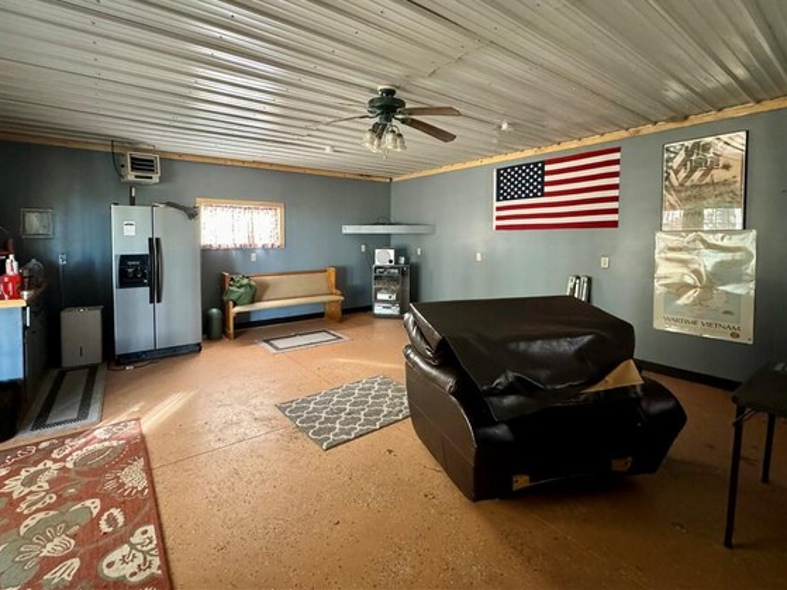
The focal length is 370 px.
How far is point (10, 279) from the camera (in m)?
2.938
